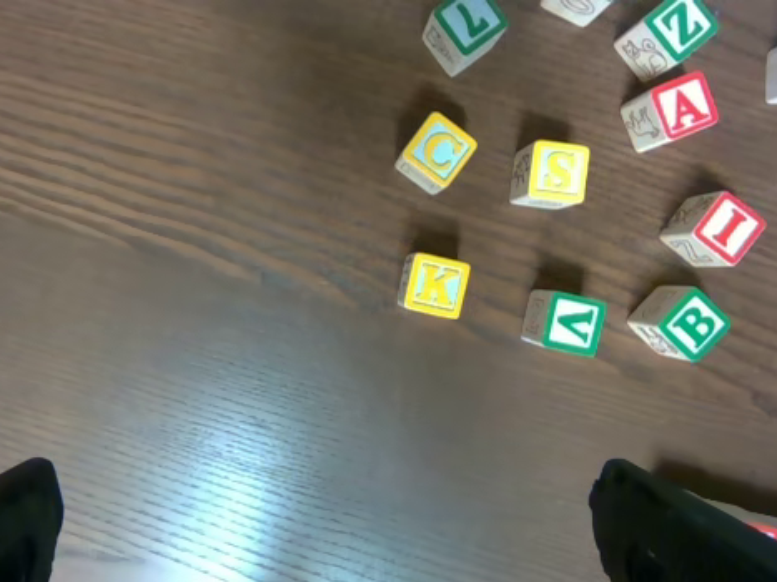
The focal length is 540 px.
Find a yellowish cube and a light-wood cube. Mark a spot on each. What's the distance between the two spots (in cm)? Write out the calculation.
Yellowish cube: pixel (435, 281), depth ≈ 28.5 cm
Light-wood cube: pixel (714, 226), depth ≈ 28.4 cm
Offset in the image plane ≈ 15.2 cm
Depth offset = 28.5 - 28.4 = 0.1 cm
Total distance = √(offset in the image plane² + depth offset²) = √(15.2² + 0.1²) = 15.2 cm
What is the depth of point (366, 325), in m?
0.317
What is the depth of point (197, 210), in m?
0.314
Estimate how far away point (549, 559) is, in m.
0.324
